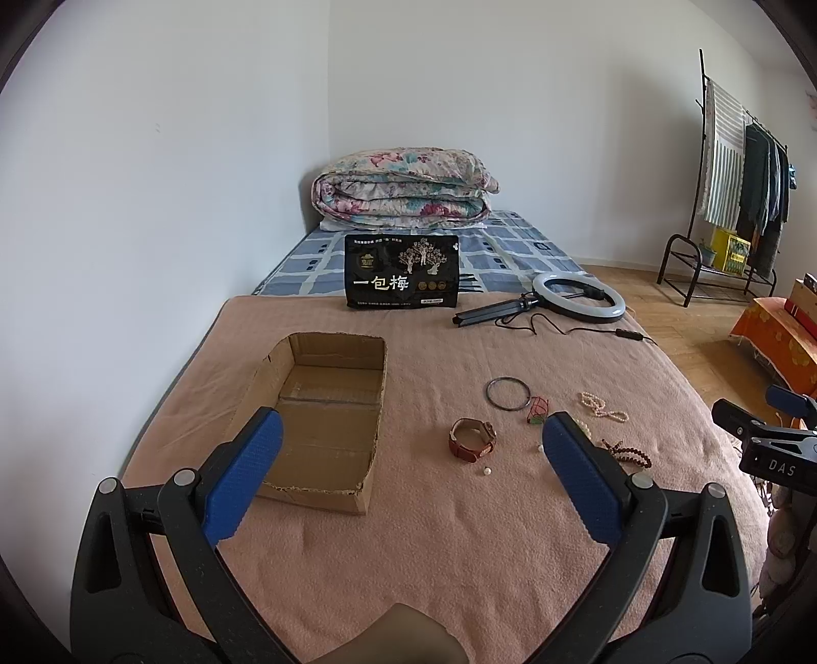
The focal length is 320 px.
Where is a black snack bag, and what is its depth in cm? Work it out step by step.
Pixel: (387, 270)
Edge pixels: (344, 270), (458, 270)
Size in pixels = 458 − 344 = 114 px
Real size ≈ 23.5 cm
Distance from the camera = focal length × real size ÷ size in pixels = 320 × 23.5 ÷ 114 = 66.0 cm
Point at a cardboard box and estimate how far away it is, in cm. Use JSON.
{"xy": [325, 383], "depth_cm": 46.4}
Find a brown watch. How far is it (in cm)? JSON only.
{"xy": [469, 455], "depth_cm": 34.6}
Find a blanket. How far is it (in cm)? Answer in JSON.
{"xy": [401, 187], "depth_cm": 115.9}
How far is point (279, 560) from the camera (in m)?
0.235
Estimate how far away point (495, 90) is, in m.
1.299
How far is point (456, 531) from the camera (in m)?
0.275
